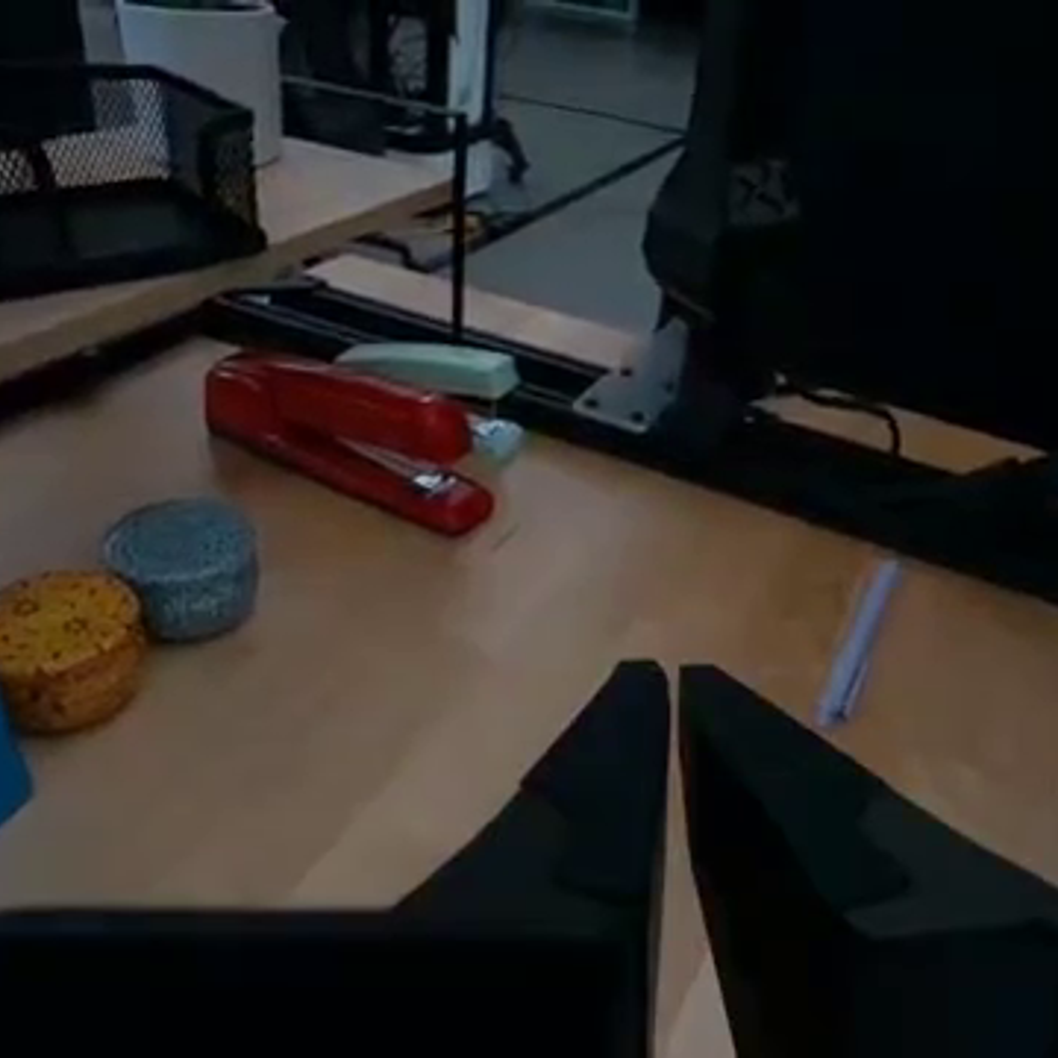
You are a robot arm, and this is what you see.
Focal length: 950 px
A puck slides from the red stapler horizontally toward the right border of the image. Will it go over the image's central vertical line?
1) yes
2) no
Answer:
1
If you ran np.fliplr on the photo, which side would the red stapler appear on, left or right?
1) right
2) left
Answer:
1
